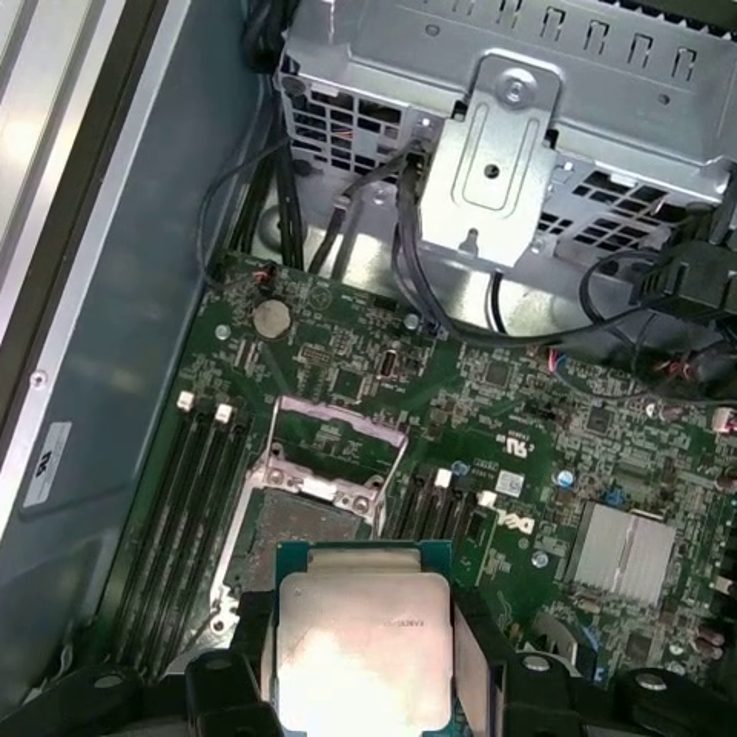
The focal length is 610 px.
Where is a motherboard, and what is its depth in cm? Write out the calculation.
Location: (532, 487)
Opposite edges: (152, 450), (716, 633)
Apparent size = √((716 - 152)² + (633 - 450)²) = 593 px
Physical size ≈ 30.6 cm
Depth = focal length × physical size / apparent size = 610 × 30.6 / 593 = 31.5 cm
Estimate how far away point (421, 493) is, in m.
0.31
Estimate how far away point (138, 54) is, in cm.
18.1
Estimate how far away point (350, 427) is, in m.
0.32
